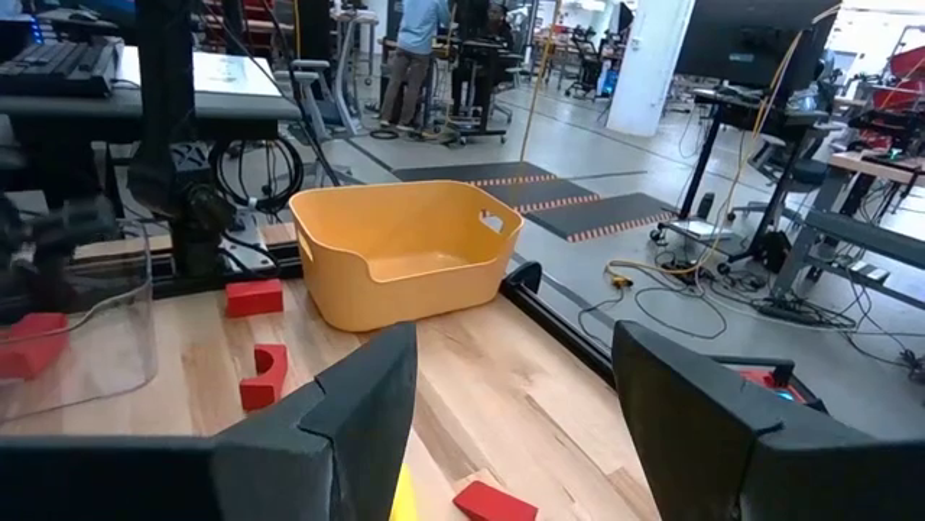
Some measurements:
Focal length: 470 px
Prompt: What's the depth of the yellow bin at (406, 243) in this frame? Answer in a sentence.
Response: The estimated depth of the yellow bin at (406, 243) from the camera is 709 mm.

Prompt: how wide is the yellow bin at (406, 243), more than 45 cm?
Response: Nope

